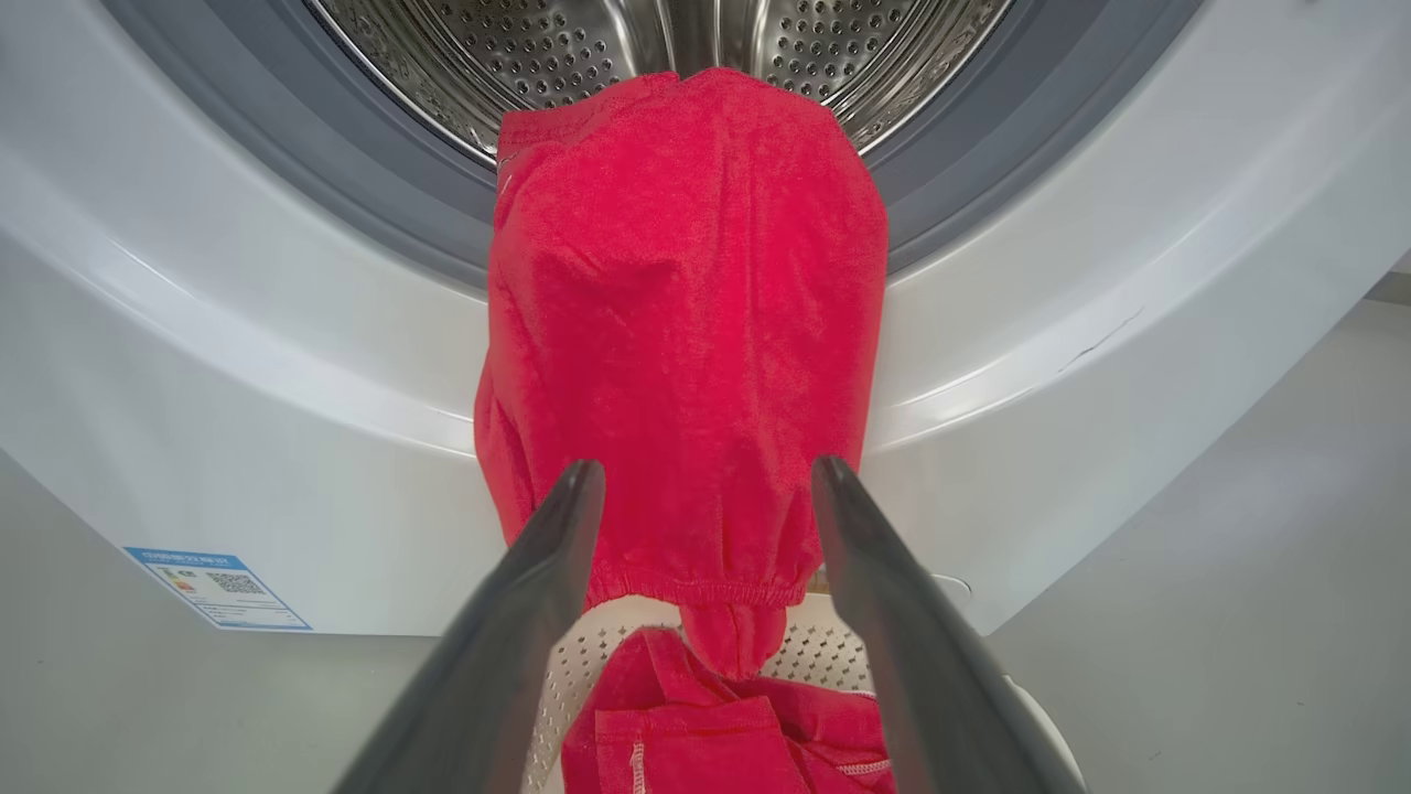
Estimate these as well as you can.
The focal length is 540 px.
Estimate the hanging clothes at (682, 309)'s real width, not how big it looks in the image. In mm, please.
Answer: 137 millimetres
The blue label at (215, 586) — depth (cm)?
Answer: 34.9 centimetres
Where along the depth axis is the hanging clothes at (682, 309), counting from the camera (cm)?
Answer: 17.7 centimetres
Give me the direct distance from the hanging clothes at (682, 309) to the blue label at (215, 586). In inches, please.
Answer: 15.9 inches
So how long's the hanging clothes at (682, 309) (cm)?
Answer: 20.9 centimetres
